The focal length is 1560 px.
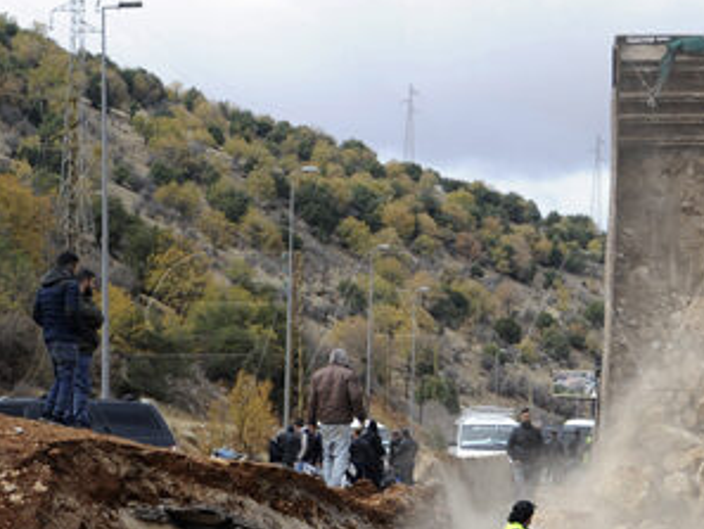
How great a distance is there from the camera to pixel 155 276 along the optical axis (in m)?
55.7

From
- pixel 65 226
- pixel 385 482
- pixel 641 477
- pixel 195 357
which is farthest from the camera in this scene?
pixel 195 357

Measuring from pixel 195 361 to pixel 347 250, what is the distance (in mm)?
31308

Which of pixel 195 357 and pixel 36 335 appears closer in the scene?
pixel 36 335

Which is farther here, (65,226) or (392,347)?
(392,347)

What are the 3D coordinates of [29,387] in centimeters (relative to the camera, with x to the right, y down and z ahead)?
(-762, 294, 3809)

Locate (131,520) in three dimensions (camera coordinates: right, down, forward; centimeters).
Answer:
(-150, 175, 1087)

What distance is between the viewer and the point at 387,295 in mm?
73397

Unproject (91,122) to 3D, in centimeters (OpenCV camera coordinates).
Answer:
(-1166, -640, 7200)

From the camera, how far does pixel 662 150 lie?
20.9m

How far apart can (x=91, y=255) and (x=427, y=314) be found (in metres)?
29.3

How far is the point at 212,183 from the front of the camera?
76.9 meters

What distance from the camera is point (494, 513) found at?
17550 mm

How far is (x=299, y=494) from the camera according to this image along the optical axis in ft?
42.9

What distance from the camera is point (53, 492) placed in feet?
33.3

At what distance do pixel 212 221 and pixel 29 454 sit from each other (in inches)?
2331

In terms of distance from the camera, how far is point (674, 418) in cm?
1900

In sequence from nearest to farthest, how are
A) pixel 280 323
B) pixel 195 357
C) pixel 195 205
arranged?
pixel 195 357, pixel 280 323, pixel 195 205

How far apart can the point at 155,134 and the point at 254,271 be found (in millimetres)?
15816

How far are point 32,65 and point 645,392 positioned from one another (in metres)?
63.0

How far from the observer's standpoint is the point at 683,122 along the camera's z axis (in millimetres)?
20831

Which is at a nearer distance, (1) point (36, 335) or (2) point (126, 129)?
(1) point (36, 335)

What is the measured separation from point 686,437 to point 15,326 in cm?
2332
